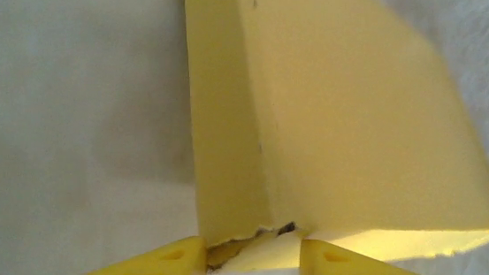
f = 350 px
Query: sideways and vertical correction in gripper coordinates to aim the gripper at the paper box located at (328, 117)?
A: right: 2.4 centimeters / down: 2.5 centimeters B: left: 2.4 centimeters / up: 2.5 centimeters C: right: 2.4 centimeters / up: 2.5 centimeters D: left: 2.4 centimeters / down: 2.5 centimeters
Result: C
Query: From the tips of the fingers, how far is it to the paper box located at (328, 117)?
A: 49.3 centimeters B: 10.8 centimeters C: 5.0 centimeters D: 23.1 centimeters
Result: C
